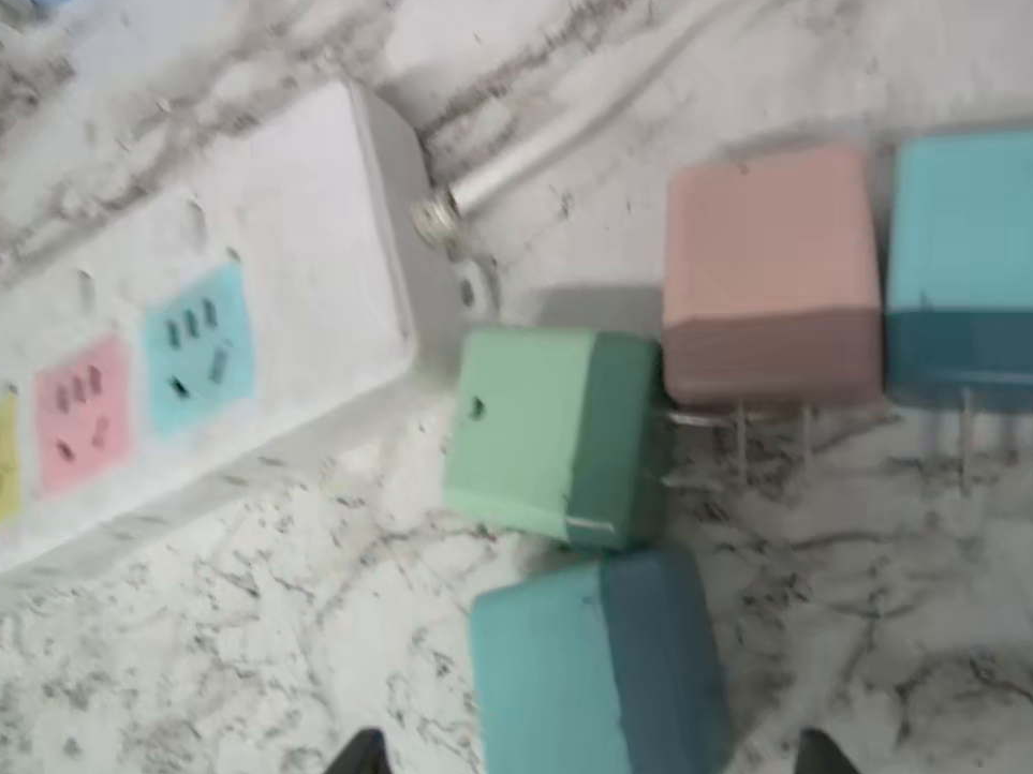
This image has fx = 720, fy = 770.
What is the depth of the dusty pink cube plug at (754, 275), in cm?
14.2
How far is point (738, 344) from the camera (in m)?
0.144
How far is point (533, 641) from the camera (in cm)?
14.7
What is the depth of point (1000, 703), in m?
0.138
